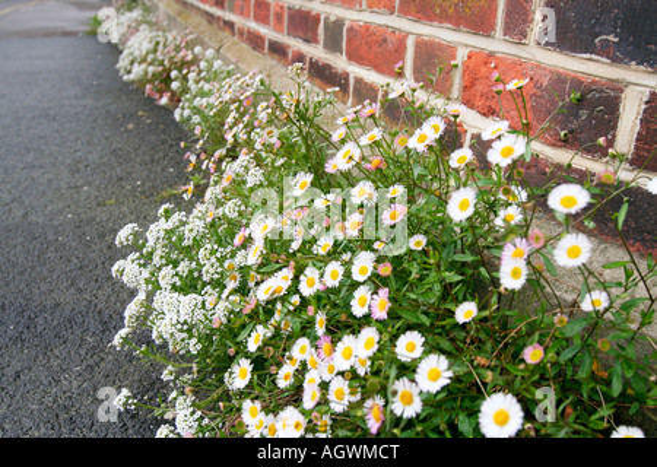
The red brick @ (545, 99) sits 96.3 centimeters from the camera.
